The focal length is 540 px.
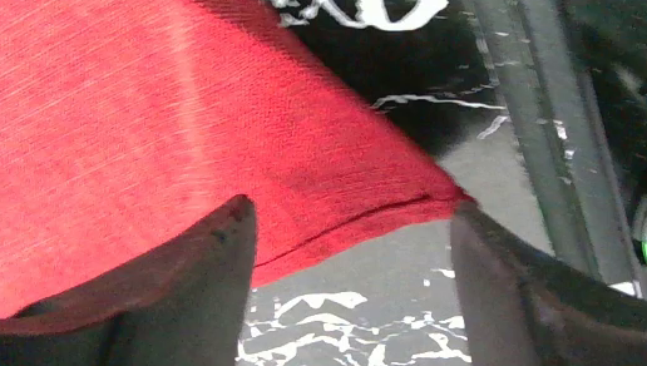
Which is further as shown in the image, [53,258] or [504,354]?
[53,258]

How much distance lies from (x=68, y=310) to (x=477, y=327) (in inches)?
3.12

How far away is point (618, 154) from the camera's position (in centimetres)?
15.7

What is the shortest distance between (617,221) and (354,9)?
0.359ft

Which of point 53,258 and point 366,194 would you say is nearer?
point 366,194

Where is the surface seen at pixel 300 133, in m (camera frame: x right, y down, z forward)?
(-0.006, -0.013, 0.143)

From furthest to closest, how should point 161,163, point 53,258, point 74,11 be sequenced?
point 53,258
point 161,163
point 74,11

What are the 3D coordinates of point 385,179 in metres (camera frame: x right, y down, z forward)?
(0.017, -0.001, 0.148)

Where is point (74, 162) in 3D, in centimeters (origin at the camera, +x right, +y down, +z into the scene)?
(-7.3, -0.6, 16.3)

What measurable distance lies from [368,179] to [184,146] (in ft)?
0.168

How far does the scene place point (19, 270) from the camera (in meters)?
0.201

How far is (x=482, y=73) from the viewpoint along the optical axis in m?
0.150

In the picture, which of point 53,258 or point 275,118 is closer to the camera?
point 275,118

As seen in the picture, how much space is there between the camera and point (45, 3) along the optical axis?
0.137m

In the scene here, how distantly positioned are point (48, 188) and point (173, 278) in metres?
0.102

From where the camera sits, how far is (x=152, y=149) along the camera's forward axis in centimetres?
15.5

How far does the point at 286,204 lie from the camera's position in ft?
0.519

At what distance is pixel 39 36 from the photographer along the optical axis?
142 millimetres

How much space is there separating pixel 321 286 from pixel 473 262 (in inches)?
3.75

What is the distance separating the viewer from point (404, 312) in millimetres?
207

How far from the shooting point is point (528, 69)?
15.0 centimetres

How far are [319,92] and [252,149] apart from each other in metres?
0.025

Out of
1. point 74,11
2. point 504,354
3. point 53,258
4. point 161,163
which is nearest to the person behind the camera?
point 504,354
